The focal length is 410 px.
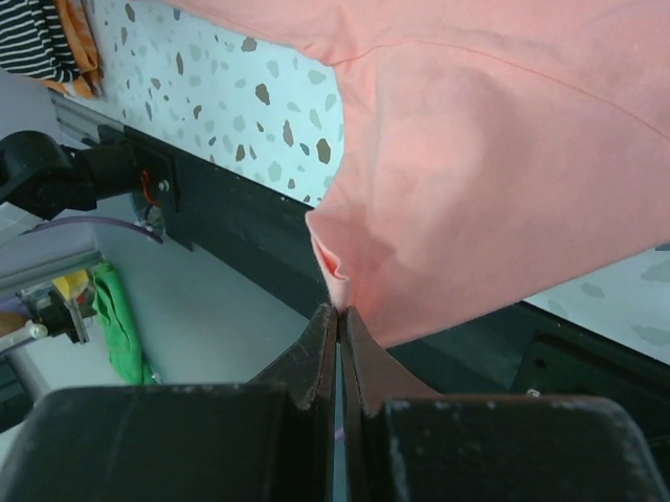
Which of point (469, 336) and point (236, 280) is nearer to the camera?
point (469, 336)

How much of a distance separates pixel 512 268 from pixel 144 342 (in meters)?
0.79

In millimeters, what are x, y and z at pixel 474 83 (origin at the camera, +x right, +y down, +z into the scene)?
(67, -89, 209)

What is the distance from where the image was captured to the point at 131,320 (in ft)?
2.66

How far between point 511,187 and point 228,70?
267 mm

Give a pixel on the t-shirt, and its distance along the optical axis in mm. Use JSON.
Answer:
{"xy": [492, 156], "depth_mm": 210}

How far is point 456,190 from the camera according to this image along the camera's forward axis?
22.6cm

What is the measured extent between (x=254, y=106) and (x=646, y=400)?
33.7cm

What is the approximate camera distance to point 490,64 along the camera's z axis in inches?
8.01

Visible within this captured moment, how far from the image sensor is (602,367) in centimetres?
22.2

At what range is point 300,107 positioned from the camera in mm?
312

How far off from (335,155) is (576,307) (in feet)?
0.62

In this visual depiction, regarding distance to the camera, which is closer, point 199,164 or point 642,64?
point 642,64

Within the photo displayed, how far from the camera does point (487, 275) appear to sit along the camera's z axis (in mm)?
235

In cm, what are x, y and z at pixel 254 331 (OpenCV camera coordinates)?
(-10.4, 8.6, 48.3)

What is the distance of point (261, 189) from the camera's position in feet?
1.25

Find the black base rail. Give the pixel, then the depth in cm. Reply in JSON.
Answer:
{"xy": [241, 229], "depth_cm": 42.5}

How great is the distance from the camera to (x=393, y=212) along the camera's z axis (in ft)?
0.84

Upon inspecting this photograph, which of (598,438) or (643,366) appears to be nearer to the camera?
(598,438)
